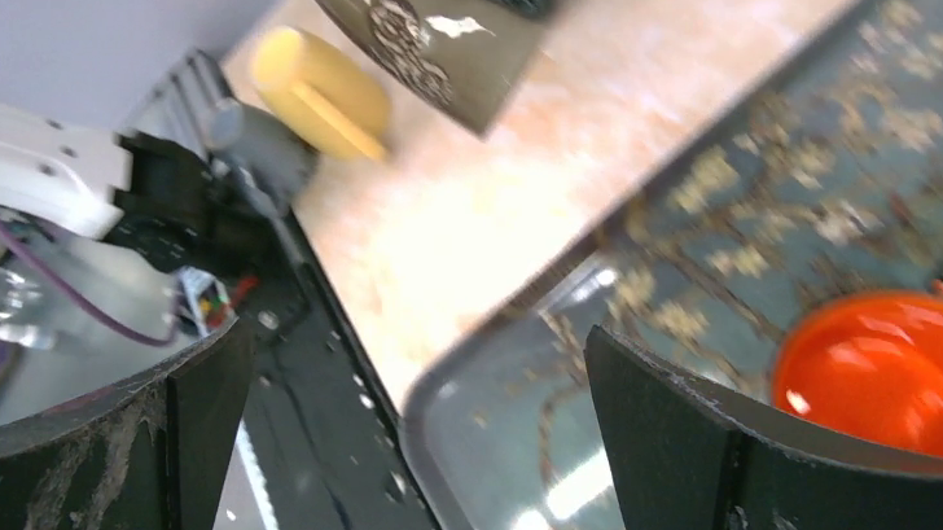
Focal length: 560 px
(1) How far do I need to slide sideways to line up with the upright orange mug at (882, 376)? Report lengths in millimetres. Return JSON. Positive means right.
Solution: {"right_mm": 225}
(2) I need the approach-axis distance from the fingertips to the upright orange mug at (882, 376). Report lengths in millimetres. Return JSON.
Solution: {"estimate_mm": 52}
